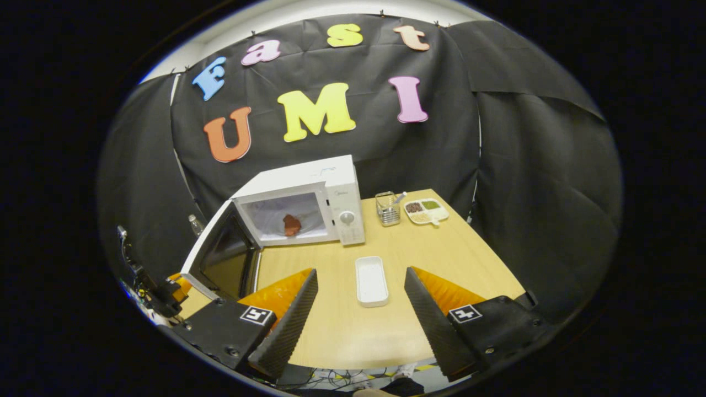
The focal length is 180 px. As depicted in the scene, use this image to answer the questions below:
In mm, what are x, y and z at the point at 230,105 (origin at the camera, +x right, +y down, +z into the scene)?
(-633, -564, 577)

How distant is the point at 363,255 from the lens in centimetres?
52.6

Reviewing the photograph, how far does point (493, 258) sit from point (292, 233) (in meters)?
0.686

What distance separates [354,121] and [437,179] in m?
0.564

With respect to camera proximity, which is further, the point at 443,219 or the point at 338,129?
the point at 338,129

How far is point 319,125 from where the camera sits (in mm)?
764

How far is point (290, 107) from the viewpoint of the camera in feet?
2.325

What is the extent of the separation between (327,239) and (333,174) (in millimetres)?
253

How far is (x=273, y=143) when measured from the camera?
767 mm

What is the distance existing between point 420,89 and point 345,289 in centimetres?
100.6

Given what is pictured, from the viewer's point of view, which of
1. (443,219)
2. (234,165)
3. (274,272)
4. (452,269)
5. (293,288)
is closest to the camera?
(293,288)

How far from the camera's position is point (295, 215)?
678 mm

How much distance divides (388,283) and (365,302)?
94 mm

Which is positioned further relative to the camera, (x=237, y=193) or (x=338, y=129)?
(x=338, y=129)

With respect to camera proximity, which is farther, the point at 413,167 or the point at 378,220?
the point at 413,167

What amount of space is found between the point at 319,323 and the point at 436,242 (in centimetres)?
43.7

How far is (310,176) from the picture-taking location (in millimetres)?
524

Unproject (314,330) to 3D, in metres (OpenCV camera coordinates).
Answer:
(-0.098, 0.348, 0.305)

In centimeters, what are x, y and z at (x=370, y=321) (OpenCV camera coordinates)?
(3.7, 31.2, 31.7)

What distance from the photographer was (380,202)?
0.680 m

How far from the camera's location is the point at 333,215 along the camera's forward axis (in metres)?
0.494

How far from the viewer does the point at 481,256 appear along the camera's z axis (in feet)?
1.310

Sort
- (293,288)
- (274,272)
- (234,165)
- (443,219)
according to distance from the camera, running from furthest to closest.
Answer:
(234,165) > (443,219) > (274,272) > (293,288)
